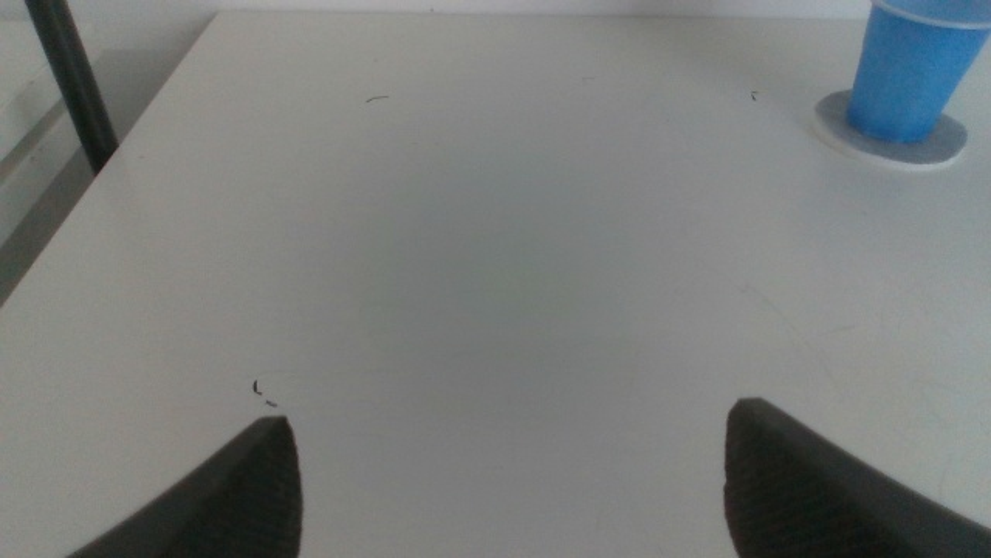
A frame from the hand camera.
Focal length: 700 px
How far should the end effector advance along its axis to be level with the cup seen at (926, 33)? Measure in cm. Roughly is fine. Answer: 29 cm
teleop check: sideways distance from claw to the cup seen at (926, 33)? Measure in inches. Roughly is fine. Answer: right by 9 in
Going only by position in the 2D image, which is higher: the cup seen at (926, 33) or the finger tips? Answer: the cup seen at (926, 33)
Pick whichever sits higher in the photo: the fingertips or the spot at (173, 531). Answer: the fingertips
